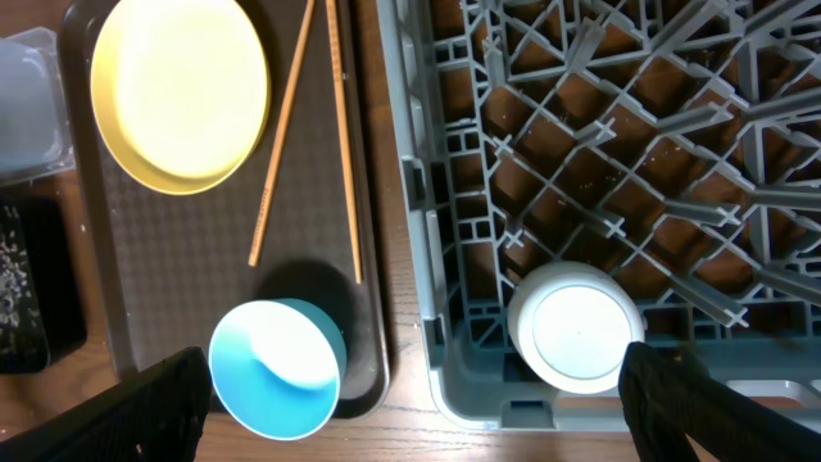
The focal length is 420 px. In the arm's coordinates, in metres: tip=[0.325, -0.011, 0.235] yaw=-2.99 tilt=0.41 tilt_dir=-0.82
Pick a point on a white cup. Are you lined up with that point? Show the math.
White cup: pixel (574, 318)
Spot straight below the gripper: (481, 247)
Gap right in the image ≈ 0.052 m
Gap up in the image ≈ -0.017 m
Image right, in the arm's axes = (cos(yaw), sin(yaw)) = (cos(-2.99), sin(-2.99)) = (-0.989, -0.151)
Image up, in the arm's axes = (-sin(yaw), cos(yaw)) = (0.151, -0.989)
Move = gap right · image right + gap up · image up = 0.052 · (-0.989, -0.151) + (-0.017) · (0.151, -0.989) = (-0.054, 0.009) m
Target = tip + move = (0.325, -0.011) + (-0.054, 0.009) = (0.271, -0.002) m
Length of the move = √((-0.054)² + 0.009²) = 0.055 m
Lined up (within 0.02 m)? 0.055 ≥ 0.02, so no
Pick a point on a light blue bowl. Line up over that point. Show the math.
Light blue bowl: pixel (280, 395)
Spot straight below the gripper: (481, 247)
Gap right in the image ≈ -0.174 m
Gap up in the image ≈ -0.140 m
Image right, in the arm's axes = (cos(yaw), sin(yaw)) = (cos(-2.99), sin(-2.99)) = (-0.989, -0.151)
Image up, in the arm's axes = (-sin(yaw), cos(yaw)) = (0.151, -0.989)
Move = gap right · image right + gap up · image up = -0.174 · (-0.989, -0.151) + (-0.140) · (0.151, -0.989) = (0.151, 0.165) m
Target = tip + move = (0.325, -0.011) + (0.151, 0.165) = (0.476, 0.154) m
Length of the move = √(0.151² + 0.165²) = 0.224 m
Lined up before the move (within 0.02 m)? 0.224 ≥ 0.02, so no
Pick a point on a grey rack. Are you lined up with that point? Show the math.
Grey rack: pixel (466, 280)
Spot straight below the gripper: (481, 247)
Gap right in the image ≈ -0.012 m
Gap up in the image ≈ -0.026 m
Image right, in the arm's axes = (cos(yaw), sin(yaw)) = (cos(-2.99), sin(-2.99)) = (-0.989, -0.151)
Image up, in the arm's axes = (-sin(yaw), cos(yaw)) = (0.151, -0.989)
Move = gap right · image right + gap up · image up = -0.012 · (-0.989, -0.151) + (-0.026) · (0.151, -0.989) = (0.008, 0.028) m
Target = tip + move = (0.325, -0.011) + (0.008, 0.028) = (0.333, 0.017) m
Length of the move = √(0.008² + 0.028²) = 0.029 m
Lined up (within 0.02 m)? 0.029 ≥ 0.02, so no
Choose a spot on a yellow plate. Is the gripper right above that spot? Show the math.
Yellow plate: pixel (177, 64)
Spot straight below the gripper: (481, 247)
Gap right in the image ≈ -0.275 m
Gap up in the image ≈ 0.156 m
Image right, in the arm's axes = (cos(yaw), sin(yaw)) = (cos(-2.99), sin(-2.99)) = (-0.989, -0.151)
Image up, in the arm's axes = (-sin(yaw), cos(yaw)) = (0.151, -0.989)
Move = gap right · image right + gap up · image up = -0.275 · (-0.989, -0.151) + 0.156 · (0.151, -0.989) = (0.296, -0.113) m
Target = tip + move = (0.325, -0.011) + (0.296, -0.113) = (0.621, -0.124) m
Length of the move = √(0.296² + (-0.113)²) = 0.317 m
Lined up (within 0.02 m)? 0.317 ≥ 0.02, so no
